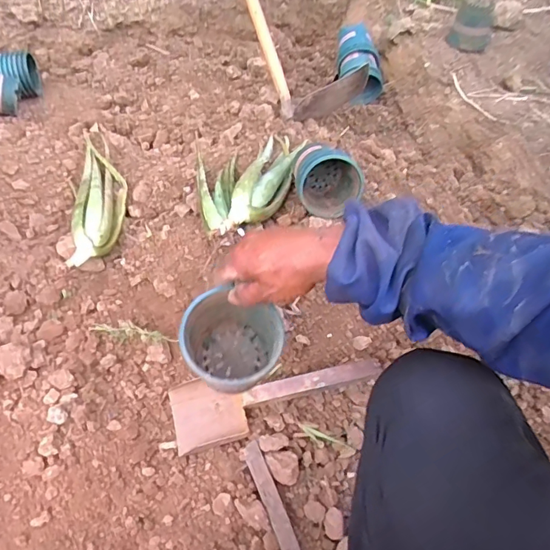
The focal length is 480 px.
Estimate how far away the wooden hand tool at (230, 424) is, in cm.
64.4
